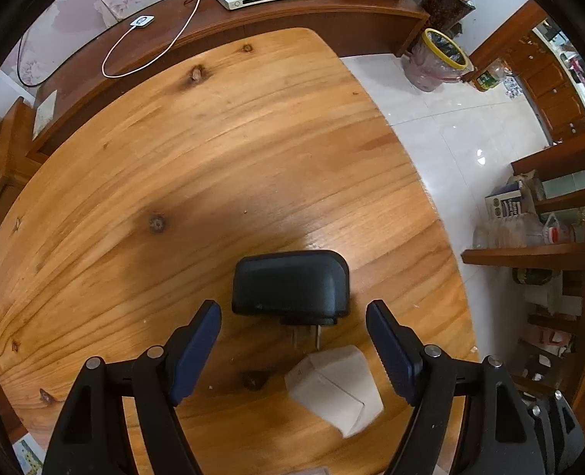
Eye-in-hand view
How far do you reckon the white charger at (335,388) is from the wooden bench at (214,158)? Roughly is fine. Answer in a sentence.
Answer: I get 6 inches.
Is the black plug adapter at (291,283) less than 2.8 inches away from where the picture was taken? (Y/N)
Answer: N
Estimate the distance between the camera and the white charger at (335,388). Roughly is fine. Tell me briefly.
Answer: Around 4 inches.
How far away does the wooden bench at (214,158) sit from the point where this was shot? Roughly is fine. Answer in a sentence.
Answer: It's about 5 inches away.
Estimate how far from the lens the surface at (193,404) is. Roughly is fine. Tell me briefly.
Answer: 5 inches from the camera.
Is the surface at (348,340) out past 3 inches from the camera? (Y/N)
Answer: Y
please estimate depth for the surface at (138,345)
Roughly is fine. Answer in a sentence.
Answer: It's roughly 5 inches from the lens.
